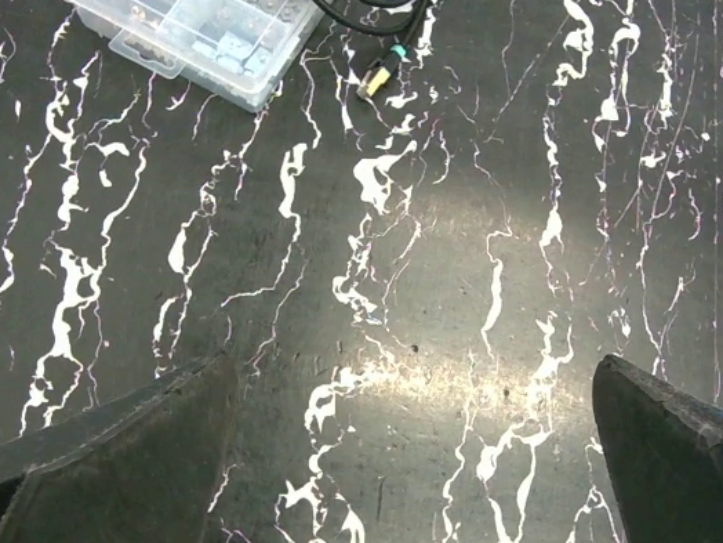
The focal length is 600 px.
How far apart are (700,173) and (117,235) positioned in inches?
15.86

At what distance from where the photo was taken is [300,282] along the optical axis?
1.222 feet

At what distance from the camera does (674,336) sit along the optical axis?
384 millimetres

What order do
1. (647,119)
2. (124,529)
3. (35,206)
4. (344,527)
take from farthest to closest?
(647,119), (35,206), (344,527), (124,529)

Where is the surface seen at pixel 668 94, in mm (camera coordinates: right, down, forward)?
(236, -136, 439)

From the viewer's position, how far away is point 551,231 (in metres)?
0.40

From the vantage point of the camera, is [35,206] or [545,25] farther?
[545,25]

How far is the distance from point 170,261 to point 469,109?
0.22 m

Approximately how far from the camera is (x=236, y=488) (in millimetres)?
336

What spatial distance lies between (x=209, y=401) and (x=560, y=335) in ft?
0.97

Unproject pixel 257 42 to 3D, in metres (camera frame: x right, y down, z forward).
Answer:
(-0.062, -0.139, 0.377)

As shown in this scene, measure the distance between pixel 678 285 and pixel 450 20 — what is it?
0.25 m

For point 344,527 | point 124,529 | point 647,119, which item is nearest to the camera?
point 124,529

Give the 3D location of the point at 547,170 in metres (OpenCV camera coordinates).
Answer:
(0.131, -0.071, 0.410)

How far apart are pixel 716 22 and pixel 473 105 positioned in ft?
0.76

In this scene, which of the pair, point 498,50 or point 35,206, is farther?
point 498,50

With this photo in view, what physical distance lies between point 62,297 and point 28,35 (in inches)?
6.86

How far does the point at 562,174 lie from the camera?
16.16 inches

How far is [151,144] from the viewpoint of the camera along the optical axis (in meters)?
0.39

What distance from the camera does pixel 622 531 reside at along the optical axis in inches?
13.61

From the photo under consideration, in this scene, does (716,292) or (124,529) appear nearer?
(124,529)

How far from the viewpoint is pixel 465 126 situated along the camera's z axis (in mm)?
414

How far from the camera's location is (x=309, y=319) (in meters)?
0.37
